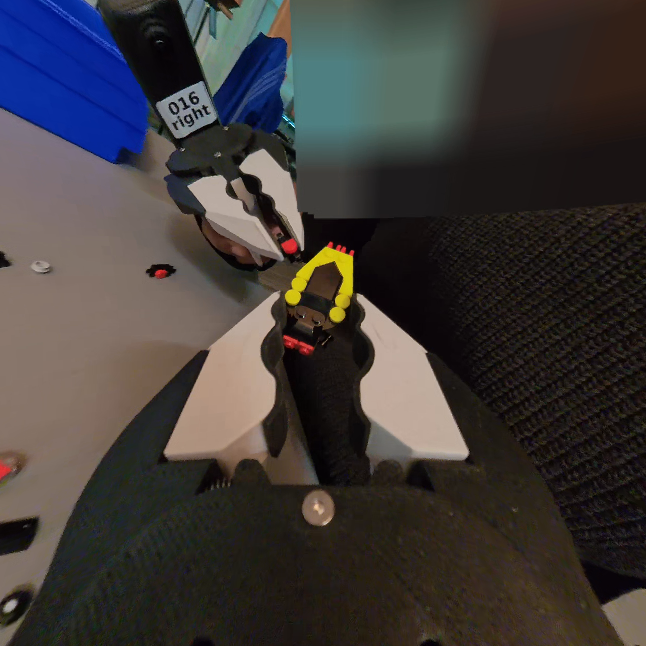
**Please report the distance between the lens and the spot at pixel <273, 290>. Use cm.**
35.3

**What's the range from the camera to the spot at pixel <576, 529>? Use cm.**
14.6

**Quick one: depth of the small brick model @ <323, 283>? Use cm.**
13.9

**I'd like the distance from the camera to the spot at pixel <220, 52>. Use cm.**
378.2

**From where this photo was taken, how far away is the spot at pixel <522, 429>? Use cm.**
16.2

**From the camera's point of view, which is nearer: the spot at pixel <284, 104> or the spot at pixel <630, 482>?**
spot at pixel <630, 482>

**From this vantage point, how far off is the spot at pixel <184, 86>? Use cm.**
19.7

